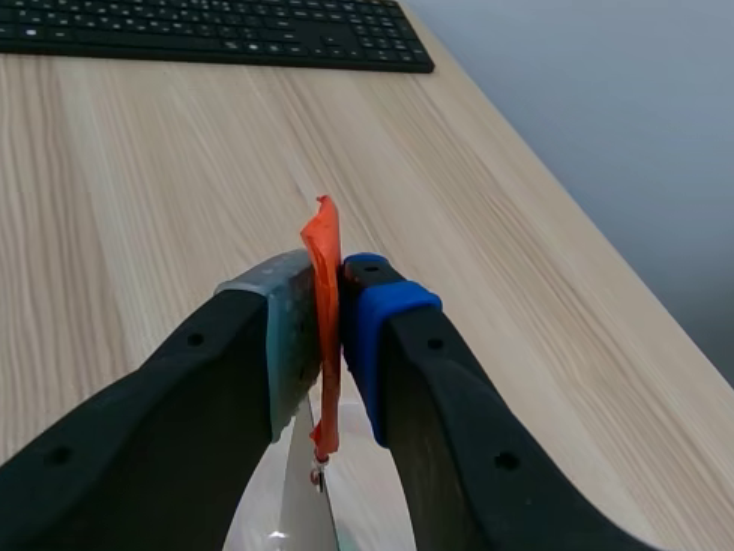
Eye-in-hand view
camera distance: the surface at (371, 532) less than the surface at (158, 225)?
yes
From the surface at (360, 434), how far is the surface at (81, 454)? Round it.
27 centimeters
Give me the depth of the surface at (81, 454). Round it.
6 centimeters
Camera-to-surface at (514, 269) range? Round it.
45 centimeters
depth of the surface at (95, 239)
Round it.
35 centimeters
